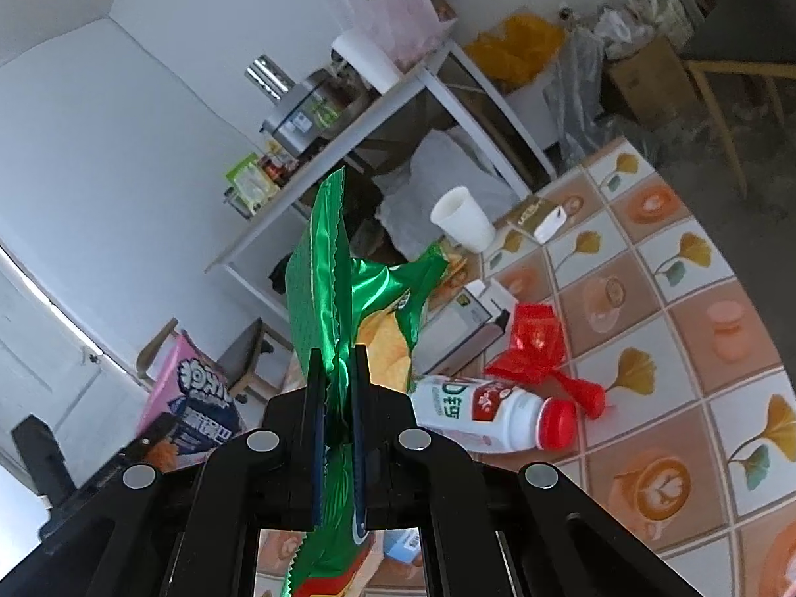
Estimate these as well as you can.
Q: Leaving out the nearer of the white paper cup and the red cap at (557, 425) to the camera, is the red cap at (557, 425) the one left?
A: no
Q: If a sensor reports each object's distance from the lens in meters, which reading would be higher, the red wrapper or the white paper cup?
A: the white paper cup
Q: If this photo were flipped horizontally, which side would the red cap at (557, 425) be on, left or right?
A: left
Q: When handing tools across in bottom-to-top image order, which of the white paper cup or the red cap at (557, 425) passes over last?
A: the white paper cup
